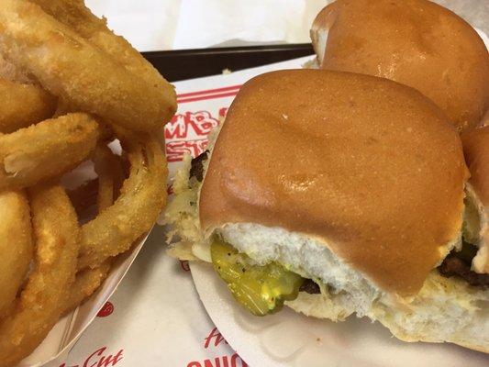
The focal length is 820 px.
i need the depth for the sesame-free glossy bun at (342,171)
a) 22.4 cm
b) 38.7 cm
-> a) 22.4 cm
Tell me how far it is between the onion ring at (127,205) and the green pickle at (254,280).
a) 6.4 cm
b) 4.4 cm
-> b) 4.4 cm
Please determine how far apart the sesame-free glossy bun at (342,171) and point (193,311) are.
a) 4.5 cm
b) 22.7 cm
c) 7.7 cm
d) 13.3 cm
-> c) 7.7 cm
